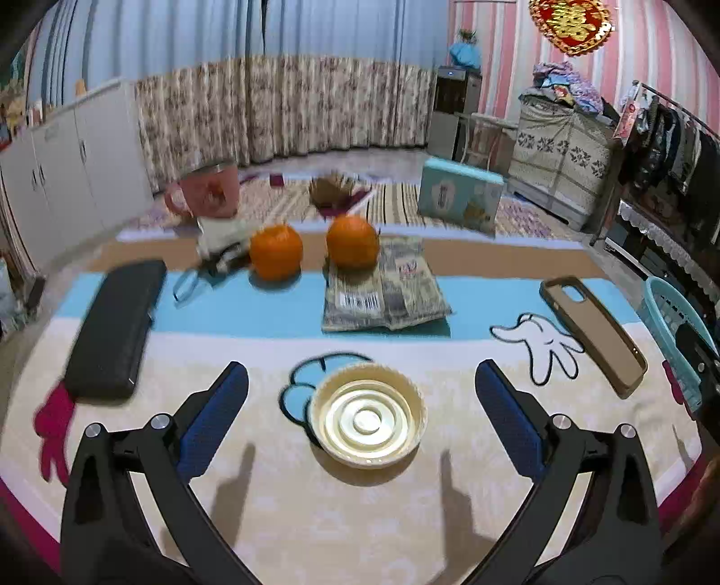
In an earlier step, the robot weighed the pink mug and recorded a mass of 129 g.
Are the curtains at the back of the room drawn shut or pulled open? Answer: Drawn shut
Give me the depth of the blanket @ [360, 518]. (in centimetres) Answer: 10 centimetres
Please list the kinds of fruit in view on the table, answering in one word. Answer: Oranges
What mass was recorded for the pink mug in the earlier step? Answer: 129 g
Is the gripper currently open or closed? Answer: The gripper is open.
